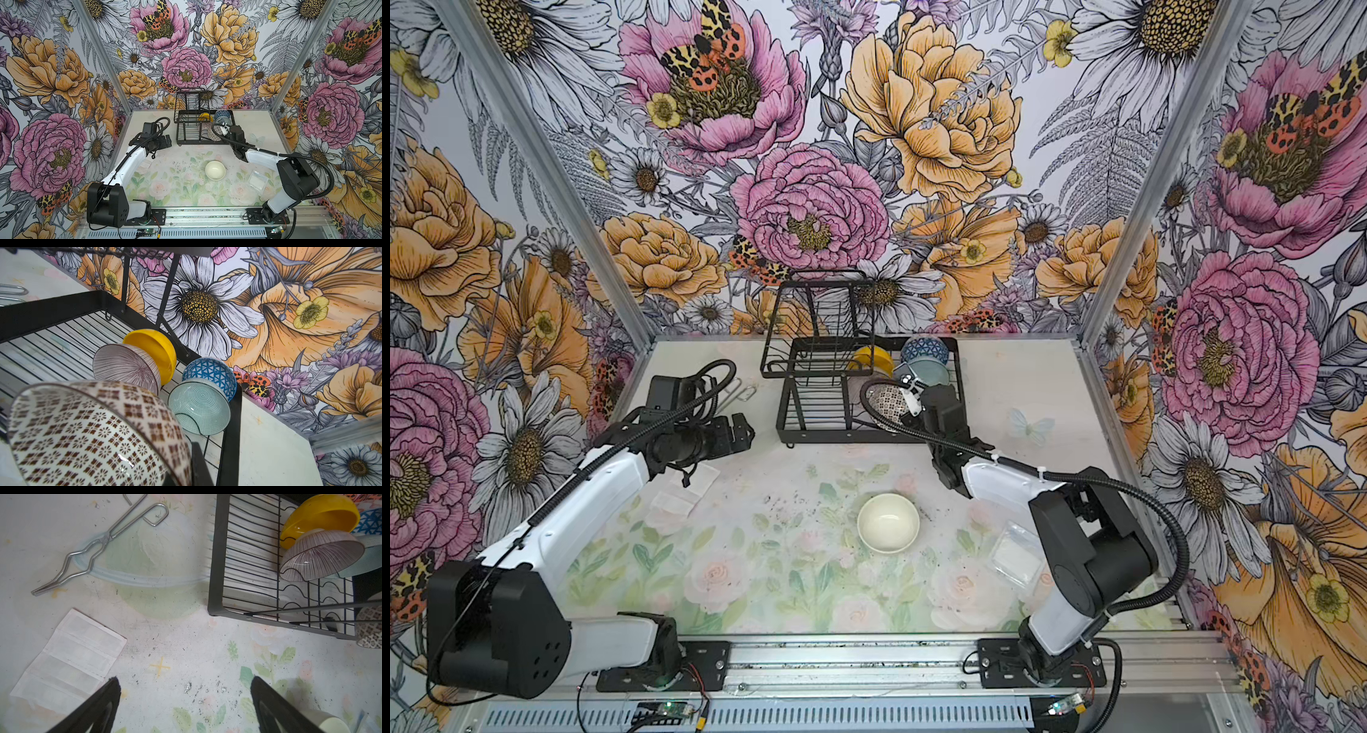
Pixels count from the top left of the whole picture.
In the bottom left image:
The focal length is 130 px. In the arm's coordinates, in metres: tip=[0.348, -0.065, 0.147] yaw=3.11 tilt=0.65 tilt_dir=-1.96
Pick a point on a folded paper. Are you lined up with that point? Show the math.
Folded paper: pixel (68, 655)
Going straight down, the gripper lands at: (164, 654)
Offset right in the image ≈ -0.133 m
Offset up in the image ≈ 0.004 m
Image right, in the arm's axes = (cos(yaw), sin(yaw)) = (cos(3.11), sin(3.11)) = (-1.000, 0.032)
Image up, in the arm's axes = (-sin(yaw), cos(yaw)) = (-0.032, -1.000)
Move = offset right × image right + offset up × image up = -0.133 × (-1.000, 0.032) + 0.004 × (-0.032, -1.000) = (0.133, -0.008) m
Goal = tip + move = (0.348, -0.065) + (0.133, -0.008) = (0.481, -0.073) m
Length of the move = √(0.133² + (-0.008)²) = 0.133 m
Lined up (within 0.02 m)? 0.133 ≥ 0.02, so no
